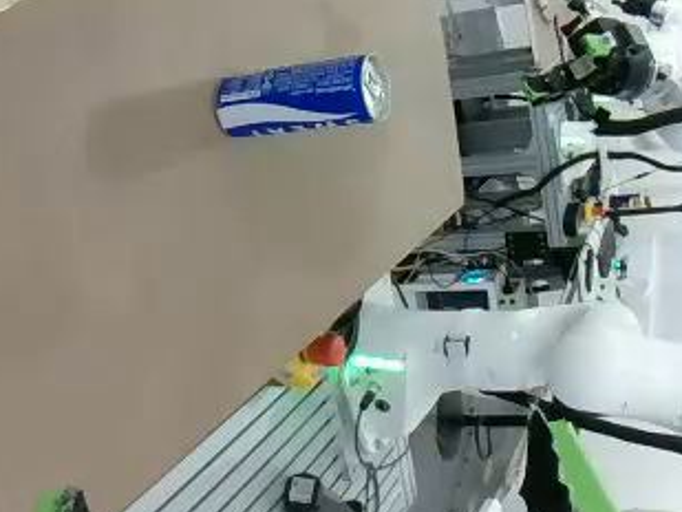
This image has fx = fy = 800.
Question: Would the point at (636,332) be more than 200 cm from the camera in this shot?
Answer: No

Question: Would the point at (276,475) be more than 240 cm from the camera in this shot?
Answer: No

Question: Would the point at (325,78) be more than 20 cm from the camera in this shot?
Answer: Yes

